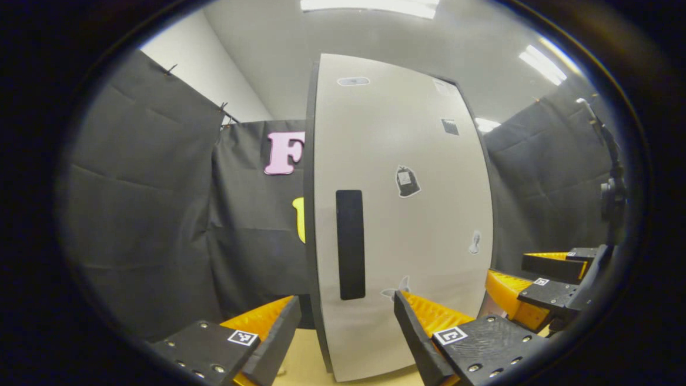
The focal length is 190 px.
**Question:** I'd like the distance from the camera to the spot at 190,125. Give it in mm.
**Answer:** ~747 millimeters

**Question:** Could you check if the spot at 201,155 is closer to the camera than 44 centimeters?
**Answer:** No

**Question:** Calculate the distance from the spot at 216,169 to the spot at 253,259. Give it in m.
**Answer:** ~0.618 meters

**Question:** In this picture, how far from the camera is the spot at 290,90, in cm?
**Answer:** ~206.0 centimeters

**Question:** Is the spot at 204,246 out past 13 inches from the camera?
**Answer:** Yes

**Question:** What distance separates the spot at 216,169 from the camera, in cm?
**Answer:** ~91.4 centimeters

